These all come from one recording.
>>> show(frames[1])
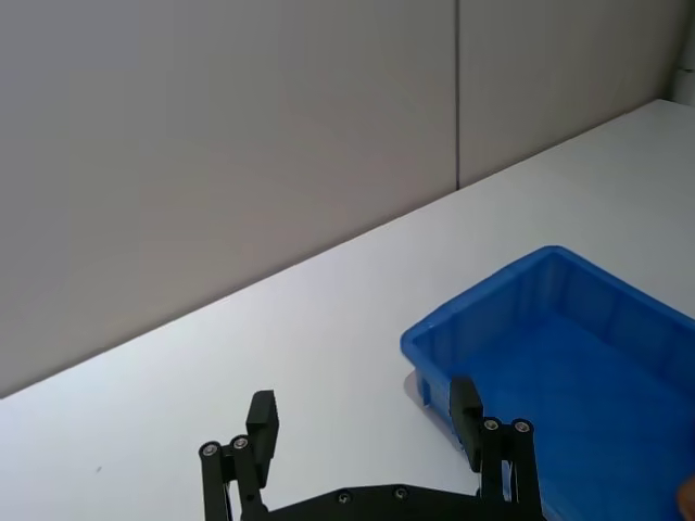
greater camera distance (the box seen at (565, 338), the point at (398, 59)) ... The point at (398, 59).
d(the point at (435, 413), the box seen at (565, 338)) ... 0.138 m.
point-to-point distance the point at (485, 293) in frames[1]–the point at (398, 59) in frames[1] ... 0.271 m.
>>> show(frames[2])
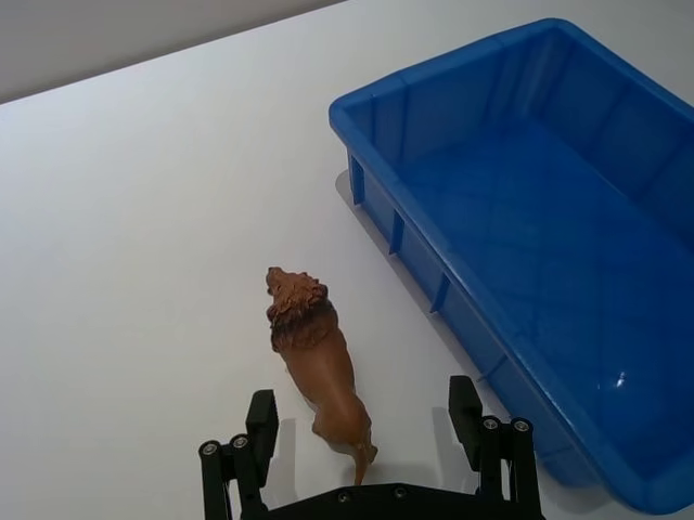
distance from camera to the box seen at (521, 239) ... 0.270 m.
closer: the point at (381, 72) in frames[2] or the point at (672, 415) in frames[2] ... The point at (672, 415) in frames[2].
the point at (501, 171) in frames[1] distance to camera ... 0.619 m.
